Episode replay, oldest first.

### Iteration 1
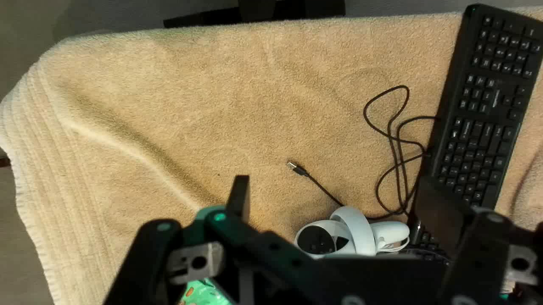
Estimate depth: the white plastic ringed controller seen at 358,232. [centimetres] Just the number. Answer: 45.7

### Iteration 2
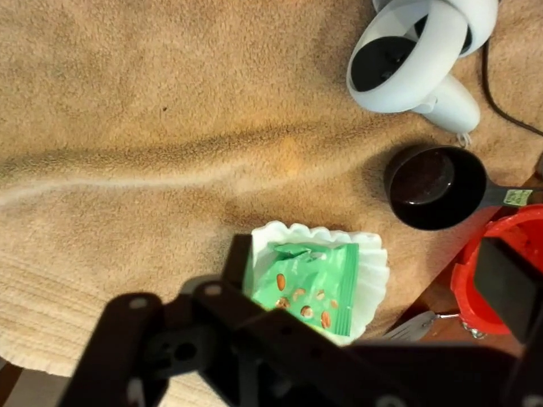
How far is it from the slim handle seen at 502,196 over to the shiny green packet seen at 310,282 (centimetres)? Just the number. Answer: 19.3
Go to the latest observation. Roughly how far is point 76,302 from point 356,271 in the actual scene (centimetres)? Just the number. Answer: 27.4
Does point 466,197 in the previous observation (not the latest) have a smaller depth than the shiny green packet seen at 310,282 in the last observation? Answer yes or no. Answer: No.
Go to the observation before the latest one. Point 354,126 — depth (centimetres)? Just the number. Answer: 48.9
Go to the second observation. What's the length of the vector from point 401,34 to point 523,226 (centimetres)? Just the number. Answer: 25.6
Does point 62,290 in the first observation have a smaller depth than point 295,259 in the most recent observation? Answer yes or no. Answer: No.
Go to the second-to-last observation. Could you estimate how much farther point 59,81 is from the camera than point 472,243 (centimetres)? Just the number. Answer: 34.9
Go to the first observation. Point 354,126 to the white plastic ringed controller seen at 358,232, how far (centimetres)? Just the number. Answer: 16.3
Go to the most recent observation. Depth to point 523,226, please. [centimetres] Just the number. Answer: 43.0
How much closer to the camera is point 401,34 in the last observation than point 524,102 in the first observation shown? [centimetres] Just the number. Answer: 18.7
